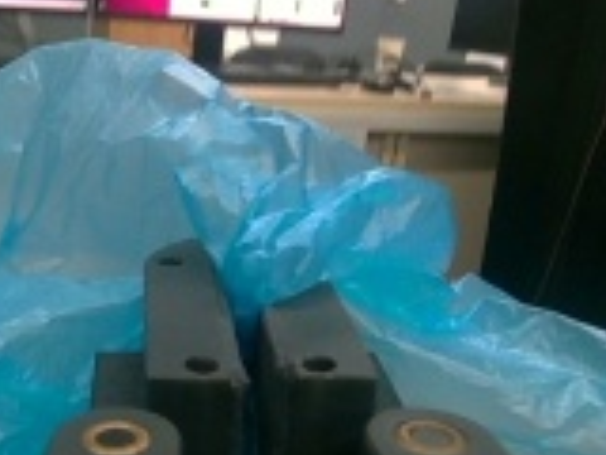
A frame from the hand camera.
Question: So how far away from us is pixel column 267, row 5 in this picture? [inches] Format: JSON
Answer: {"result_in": 75.5}

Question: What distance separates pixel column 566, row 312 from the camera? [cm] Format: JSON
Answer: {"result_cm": 163.5}

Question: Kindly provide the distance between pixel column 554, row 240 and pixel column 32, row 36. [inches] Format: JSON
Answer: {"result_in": 55.4}

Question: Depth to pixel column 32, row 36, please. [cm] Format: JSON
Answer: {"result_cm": 215.8}

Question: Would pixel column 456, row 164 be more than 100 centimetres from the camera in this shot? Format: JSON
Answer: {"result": true}

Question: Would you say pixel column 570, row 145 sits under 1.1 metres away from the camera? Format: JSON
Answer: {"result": false}

